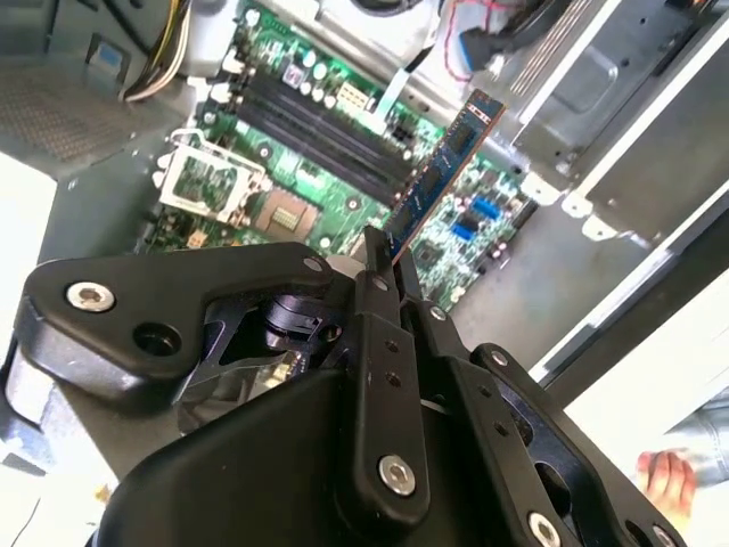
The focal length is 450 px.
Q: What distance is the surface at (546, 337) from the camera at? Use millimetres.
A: 267
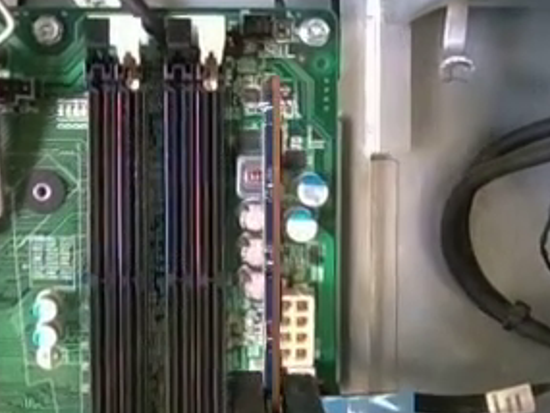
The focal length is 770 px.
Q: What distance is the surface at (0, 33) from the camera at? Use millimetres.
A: 195
